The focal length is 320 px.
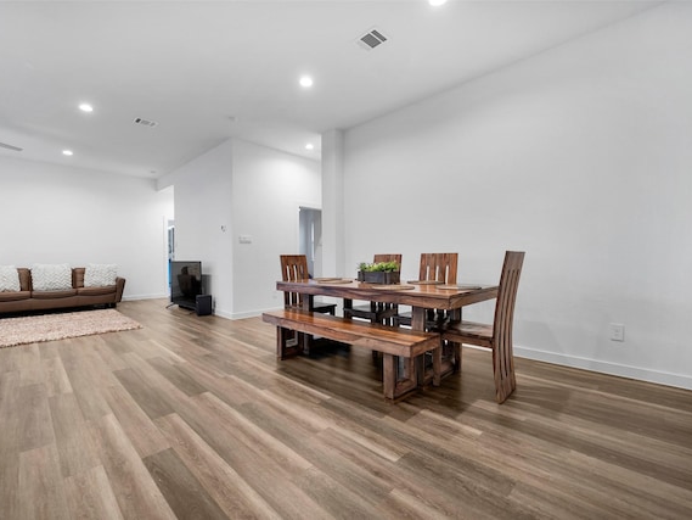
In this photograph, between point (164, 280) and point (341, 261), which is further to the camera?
point (164, 280)

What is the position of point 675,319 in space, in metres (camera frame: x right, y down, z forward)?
(2.41, 0.44, 2.45)

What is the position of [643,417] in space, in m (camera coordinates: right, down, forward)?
(1.76, 0.93, 1.97)

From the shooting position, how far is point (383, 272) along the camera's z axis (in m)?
2.72

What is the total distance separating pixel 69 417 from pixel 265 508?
153 cm

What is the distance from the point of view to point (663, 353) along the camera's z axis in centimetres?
249

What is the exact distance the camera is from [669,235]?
2.46 m

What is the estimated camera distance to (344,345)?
3.52 metres

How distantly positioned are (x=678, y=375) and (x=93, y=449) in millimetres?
3771

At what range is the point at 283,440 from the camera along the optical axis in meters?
1.68

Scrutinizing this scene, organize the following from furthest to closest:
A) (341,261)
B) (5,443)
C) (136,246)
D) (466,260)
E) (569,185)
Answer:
(136,246) → (341,261) → (466,260) → (569,185) → (5,443)

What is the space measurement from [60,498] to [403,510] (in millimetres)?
1354

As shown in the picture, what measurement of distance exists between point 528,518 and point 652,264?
2.31m

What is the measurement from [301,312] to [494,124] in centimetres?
267

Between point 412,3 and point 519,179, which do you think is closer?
point 412,3

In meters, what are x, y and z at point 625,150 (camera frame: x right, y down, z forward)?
(2.21, -0.86, 2.63)

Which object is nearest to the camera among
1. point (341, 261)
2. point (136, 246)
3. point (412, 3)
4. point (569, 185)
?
point (412, 3)

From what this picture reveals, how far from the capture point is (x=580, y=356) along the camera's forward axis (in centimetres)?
281

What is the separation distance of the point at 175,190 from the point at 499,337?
22.3 feet

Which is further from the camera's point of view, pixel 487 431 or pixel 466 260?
pixel 466 260

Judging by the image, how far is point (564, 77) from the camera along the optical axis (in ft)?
9.53

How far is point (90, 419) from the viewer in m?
1.87

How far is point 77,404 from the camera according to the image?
6.77 feet
